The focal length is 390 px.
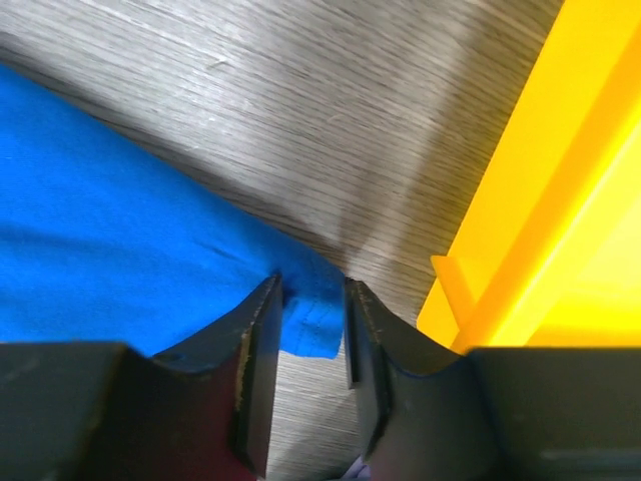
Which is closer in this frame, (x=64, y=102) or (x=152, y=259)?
(x=64, y=102)

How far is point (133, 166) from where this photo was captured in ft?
0.418

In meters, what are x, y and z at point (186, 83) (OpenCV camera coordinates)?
(-0.042, -0.049, 0.122)

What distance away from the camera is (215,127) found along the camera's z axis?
0.428ft

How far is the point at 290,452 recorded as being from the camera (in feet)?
0.860

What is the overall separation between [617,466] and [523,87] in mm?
125

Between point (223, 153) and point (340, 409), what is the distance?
0.169m

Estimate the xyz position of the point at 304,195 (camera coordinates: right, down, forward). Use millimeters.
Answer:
(-6, -16, 147)

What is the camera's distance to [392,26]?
114mm

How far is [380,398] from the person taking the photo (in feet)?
0.220

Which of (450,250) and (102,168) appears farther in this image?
(450,250)

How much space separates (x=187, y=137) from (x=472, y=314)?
10.7 centimetres

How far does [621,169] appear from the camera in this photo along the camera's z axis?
0.074 m

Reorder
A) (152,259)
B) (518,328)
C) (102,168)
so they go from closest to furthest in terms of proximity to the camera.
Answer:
(518,328) < (102,168) < (152,259)

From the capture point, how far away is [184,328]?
164 mm

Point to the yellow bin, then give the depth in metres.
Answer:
(561, 200), 0.083 metres

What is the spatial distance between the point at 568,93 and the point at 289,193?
9.1 cm

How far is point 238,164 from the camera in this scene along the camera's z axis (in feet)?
0.454
